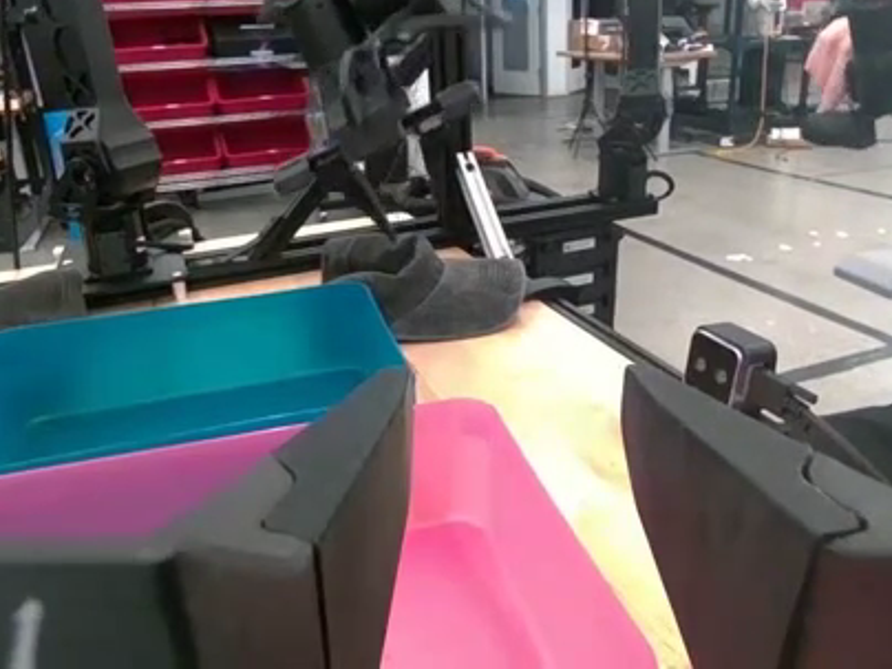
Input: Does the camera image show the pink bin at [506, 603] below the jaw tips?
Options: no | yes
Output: yes
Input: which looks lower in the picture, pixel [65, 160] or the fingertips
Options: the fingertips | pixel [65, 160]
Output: the fingertips
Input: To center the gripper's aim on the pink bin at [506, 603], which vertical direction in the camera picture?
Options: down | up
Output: down
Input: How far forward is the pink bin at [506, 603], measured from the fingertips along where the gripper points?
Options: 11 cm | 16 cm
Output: 16 cm
